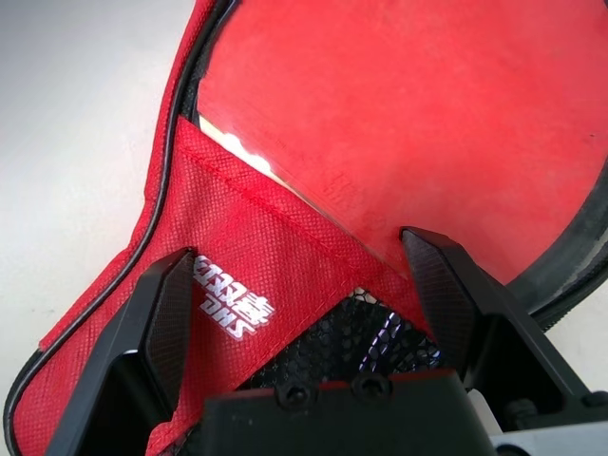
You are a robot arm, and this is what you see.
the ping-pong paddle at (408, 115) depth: 5.6 in
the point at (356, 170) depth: 5.5 in
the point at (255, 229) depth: 5.2 in
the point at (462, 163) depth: 5.4 in
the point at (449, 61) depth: 5.6 in
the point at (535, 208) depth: 5.3 in
